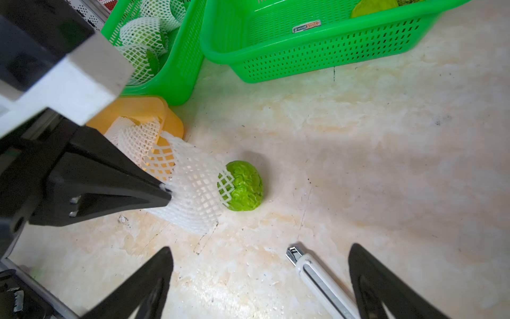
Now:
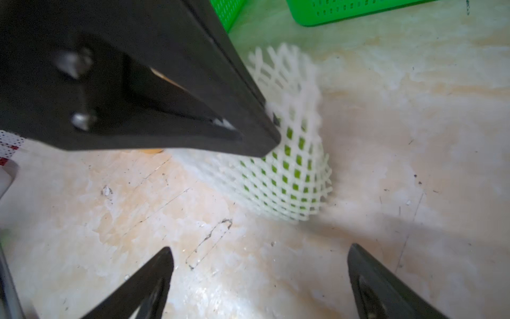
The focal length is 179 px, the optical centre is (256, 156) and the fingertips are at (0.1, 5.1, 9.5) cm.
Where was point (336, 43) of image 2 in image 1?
[268, 96]
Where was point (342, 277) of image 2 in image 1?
[277, 237]
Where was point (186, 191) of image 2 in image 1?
[184, 209]
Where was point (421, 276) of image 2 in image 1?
[310, 228]
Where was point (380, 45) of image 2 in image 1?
[292, 99]
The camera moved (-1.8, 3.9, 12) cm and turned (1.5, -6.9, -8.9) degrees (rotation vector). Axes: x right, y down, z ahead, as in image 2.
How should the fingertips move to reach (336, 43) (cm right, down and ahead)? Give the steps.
In image 1: (268, 96)
Lens distortion: small
Corrected for the turn = (268, 96) rotated by (-1.5, 6.9, 8.9) degrees = (299, 104)
Disparity in y = 104 - 43 = 61 px
Pixels from centre = 104 - 156 = -52 px
Depth = (focal length × move down - pixels from centre × move ahead) / disparity = (179 × 3.9 - (-52) × 12) / 61 = (698.1 - (-624)) / 61 = 1322.1 / 61 = 21.7 cm
Right of the camera ≈ 9.6 cm
Down from the camera ≈ -12.9 cm
Offset = (right, down, depth) - fingertips = (9.6, -12.9, 21.7) - (0.1, 5.1, 9.5) = (9.5, -18.0, 12.2) cm
Between the fingers? no
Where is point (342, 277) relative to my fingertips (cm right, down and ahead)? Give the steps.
In image 1: (277, 237)
Lens distortion: small
Corrected for the turn = (277, 237) rotated by (-1.5, 6.9, 8.9) degrees = (286, 248)
Disparity in x = 286 - 342 = -56 px
Pixels from centre = 286 - 256 = 30 px
Depth = (focal length × move right - pixels from centre × move ahead) / disparity = (179 × (-1.8) - 30 × 12) / (-56) = (-322.2 - 360) / (-56) = -682.2 / (-56) = 12.2 cm
Right of the camera ≈ 5.8 cm
Down from the camera ≈ 7.7 cm
Offset = (right, down, depth) - fingertips = (5.8, 7.7, 12.2) - (0.1, 5.1, 9.5) = (5.7, 2.6, 2.7) cm
Between the fingers? no
